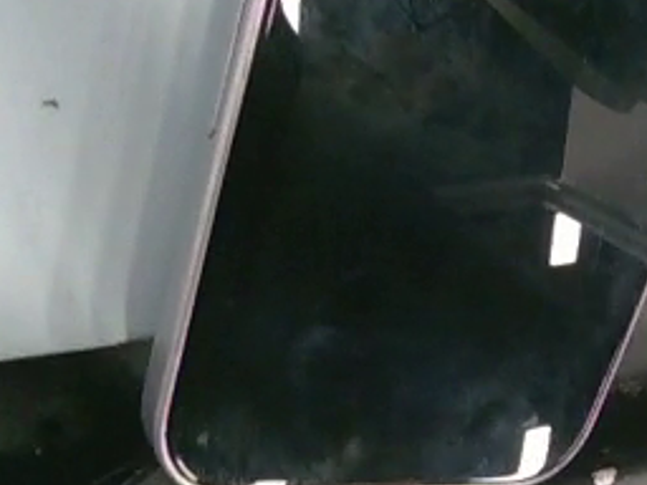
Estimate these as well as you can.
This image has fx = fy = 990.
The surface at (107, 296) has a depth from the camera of 0.12 metres.
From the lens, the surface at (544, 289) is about 0.14 metres away.
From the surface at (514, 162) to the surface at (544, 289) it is 0.02 metres.
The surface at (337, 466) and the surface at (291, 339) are 0.02 metres apart.
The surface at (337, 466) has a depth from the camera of 0.14 metres.
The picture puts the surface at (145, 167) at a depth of 0.12 metres.
